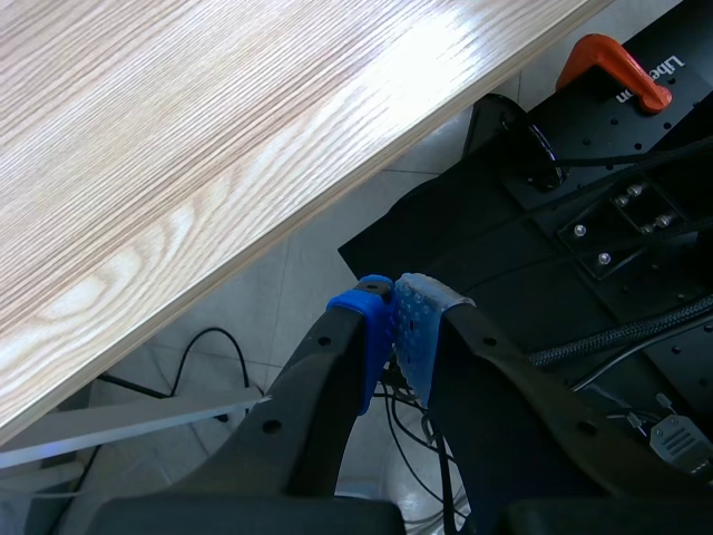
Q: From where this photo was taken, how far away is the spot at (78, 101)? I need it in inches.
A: Around 8.6 inches.
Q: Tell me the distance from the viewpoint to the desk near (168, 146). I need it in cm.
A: Around 20.3 centimetres.
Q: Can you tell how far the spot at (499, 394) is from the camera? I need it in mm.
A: Around 77 millimetres.
